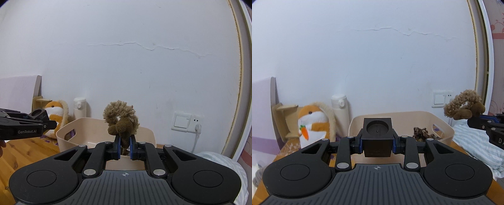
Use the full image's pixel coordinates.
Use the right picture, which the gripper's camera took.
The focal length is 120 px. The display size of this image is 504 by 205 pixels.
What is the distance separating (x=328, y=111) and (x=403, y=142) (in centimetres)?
33.0

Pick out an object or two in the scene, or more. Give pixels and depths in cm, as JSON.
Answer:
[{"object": "black cube", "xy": [377, 135], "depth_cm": 11.6}]

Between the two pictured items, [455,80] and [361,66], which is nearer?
[361,66]

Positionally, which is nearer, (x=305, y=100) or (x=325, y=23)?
(x=325, y=23)

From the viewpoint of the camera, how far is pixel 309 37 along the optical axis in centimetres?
38.6

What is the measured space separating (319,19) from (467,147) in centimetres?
83.9

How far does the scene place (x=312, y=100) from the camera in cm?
46.9

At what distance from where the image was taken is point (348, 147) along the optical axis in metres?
0.082

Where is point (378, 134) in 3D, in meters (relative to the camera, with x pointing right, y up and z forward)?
(0.001, -0.032, 0.118)

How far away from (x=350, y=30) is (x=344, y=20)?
5.8 centimetres

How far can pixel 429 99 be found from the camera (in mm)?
559

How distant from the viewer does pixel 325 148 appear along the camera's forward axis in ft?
0.261

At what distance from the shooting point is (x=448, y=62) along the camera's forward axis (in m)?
0.520

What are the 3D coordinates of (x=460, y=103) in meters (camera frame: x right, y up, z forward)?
(0.138, -0.001, 0.162)

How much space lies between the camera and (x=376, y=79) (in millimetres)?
492

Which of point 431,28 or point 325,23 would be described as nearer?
point 325,23

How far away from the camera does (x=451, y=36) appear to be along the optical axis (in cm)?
47.7

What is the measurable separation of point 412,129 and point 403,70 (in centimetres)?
26.0
